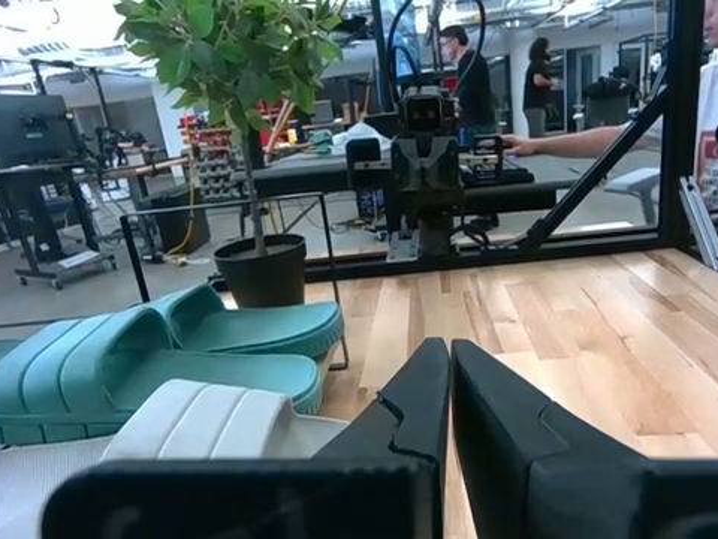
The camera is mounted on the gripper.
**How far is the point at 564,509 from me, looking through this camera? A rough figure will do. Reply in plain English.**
About 45 mm.

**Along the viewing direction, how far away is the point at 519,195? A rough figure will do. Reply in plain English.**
754 mm from the camera.

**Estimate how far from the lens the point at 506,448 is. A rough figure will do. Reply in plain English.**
Approximately 62 mm.

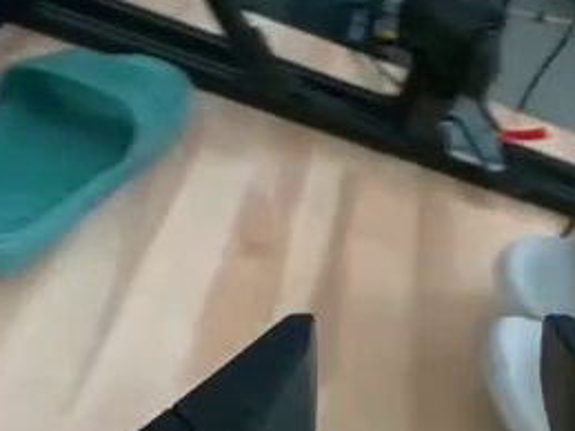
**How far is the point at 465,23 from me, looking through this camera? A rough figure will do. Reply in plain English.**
About 561 mm.

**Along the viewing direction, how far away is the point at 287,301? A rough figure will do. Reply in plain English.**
478 mm from the camera.

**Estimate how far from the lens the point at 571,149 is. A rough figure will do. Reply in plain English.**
Approximately 766 mm.

